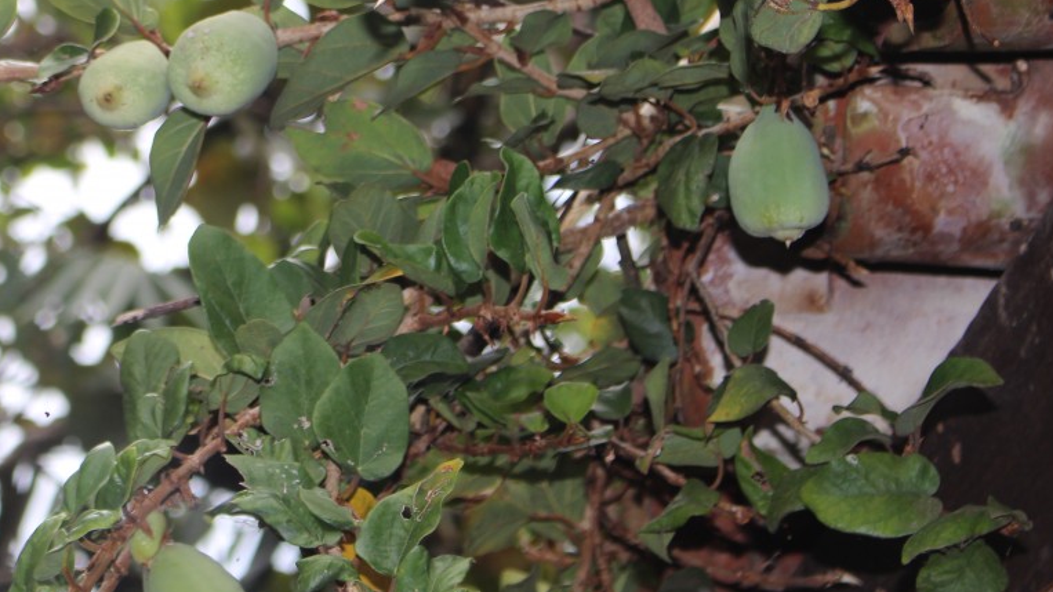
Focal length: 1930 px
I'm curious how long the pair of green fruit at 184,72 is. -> 8.6 centimeters
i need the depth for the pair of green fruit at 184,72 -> 81.6 centimeters
